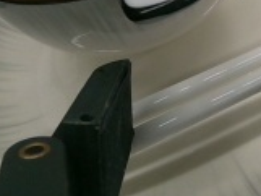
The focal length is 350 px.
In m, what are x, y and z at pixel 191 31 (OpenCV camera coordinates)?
(0.029, -0.031, 0.159)

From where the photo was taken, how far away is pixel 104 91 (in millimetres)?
83

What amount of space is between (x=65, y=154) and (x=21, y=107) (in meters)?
0.10

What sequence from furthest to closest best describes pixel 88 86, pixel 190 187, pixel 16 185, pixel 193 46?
pixel 193 46, pixel 190 187, pixel 88 86, pixel 16 185

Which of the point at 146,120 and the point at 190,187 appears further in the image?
the point at 190,187

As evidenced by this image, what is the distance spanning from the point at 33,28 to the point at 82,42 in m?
0.02

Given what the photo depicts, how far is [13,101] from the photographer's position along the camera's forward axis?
0.17m

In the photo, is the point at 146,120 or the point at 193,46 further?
the point at 193,46

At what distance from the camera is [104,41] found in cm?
11.8

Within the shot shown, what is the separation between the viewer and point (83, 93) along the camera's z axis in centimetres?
8.3

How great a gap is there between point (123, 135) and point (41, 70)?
100mm

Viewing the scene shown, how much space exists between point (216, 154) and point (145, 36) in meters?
0.05

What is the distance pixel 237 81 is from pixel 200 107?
1.4 cm

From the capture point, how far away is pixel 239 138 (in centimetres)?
13.1

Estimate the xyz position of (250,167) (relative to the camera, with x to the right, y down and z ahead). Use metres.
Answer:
(0.042, 0.025, 0.122)

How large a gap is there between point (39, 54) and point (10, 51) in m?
0.01

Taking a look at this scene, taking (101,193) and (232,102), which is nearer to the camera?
(101,193)

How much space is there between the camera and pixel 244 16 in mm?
155

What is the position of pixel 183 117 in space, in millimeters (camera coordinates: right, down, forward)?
(15, 5, 98)

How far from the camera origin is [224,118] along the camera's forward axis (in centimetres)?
13.6

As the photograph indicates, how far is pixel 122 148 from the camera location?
8.7 centimetres

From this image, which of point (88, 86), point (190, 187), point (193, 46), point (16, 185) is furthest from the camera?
point (193, 46)

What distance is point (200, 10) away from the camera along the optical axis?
0.12 meters
